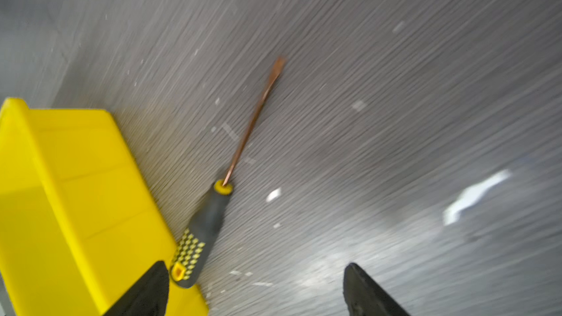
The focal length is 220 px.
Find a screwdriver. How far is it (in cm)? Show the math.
Location: (197, 241)
Endpoints: (176, 284), (285, 59)
Size in the image = √((285 − 176)² + (284 − 59)²) = 250 px
Physical size ≈ 19.5 cm
Distance = focal length × physical size ÷ size in the image = 220 × 19.5 ÷ 250 = 17.2 cm
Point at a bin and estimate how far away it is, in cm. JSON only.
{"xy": [78, 232], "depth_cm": 16.0}
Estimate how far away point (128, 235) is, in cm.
18.7
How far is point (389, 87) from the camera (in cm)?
12.3
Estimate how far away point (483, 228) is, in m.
0.115
